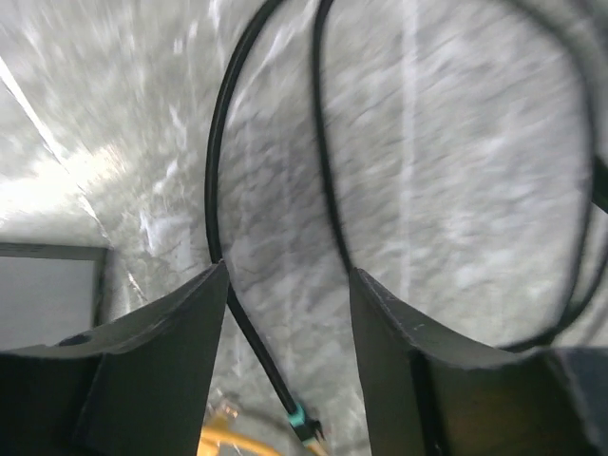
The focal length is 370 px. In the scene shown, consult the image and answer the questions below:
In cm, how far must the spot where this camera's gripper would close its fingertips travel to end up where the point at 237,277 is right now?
5.6

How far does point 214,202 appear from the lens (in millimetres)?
186

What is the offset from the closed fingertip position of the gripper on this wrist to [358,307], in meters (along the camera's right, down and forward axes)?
(0.025, 0.009, -0.022)

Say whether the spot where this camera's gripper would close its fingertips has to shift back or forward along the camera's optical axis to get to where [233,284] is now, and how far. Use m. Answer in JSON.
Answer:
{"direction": "forward", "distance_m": 0.048}

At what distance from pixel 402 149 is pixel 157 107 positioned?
13.4 cm

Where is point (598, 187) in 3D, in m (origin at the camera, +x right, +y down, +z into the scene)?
(0.221, -0.032, 0.274)

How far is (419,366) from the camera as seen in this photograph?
2.41 inches

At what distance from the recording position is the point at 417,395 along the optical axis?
2.45 inches

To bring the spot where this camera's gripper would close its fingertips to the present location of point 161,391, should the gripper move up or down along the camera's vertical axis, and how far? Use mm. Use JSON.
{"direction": "down", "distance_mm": 19}

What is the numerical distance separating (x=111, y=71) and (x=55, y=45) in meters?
0.023

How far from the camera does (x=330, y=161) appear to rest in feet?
0.665

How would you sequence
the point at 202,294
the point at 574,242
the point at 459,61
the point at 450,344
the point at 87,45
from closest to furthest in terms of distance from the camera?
1. the point at 450,344
2. the point at 202,294
3. the point at 87,45
4. the point at 459,61
5. the point at 574,242

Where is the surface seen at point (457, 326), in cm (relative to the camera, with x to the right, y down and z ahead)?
(10.5, 6.5, 25.1)

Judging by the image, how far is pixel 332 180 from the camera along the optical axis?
0.205 m

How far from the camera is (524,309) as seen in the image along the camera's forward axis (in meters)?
0.269

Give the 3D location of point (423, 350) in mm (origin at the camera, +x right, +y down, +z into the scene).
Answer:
(22, 22, 68)

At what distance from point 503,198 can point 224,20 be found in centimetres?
20.1

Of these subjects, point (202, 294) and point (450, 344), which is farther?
point (202, 294)

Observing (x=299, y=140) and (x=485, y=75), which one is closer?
(x=299, y=140)

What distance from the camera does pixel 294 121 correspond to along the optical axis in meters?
0.194

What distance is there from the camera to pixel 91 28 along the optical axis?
159mm

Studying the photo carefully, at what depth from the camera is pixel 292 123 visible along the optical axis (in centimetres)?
19.3

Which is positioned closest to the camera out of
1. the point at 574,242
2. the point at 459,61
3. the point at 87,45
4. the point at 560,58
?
the point at 87,45

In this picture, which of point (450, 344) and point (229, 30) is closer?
point (450, 344)

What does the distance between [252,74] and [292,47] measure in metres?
0.025

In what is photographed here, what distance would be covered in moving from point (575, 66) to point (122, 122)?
0.938 ft

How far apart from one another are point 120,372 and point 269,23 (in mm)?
173
